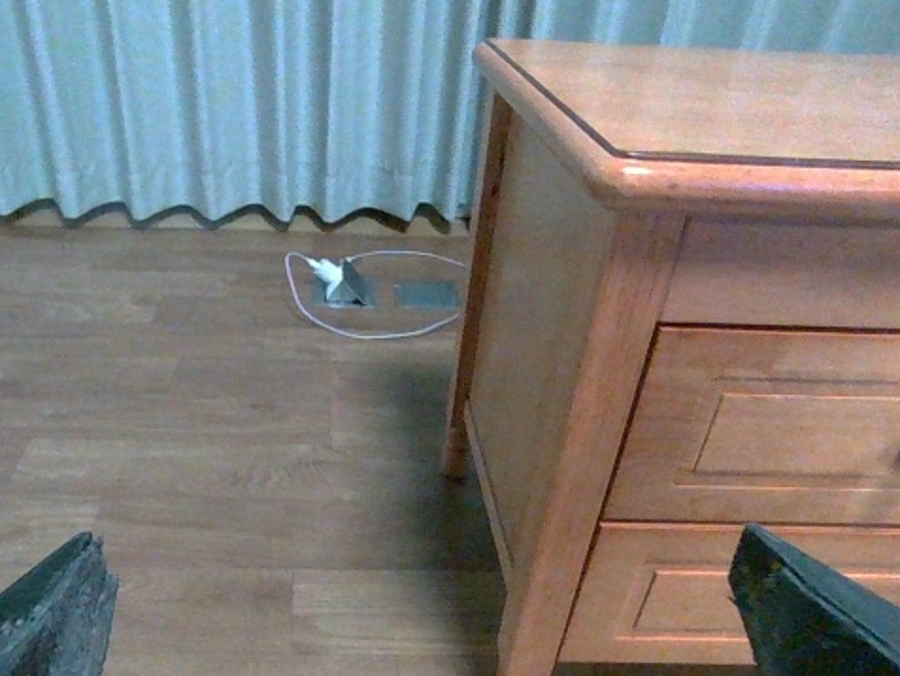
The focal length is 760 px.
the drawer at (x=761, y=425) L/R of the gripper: right
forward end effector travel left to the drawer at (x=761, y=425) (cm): 32.4
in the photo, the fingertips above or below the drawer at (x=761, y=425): below
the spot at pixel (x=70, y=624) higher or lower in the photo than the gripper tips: lower
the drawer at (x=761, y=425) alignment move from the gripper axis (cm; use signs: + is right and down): (25.6, 17.5)
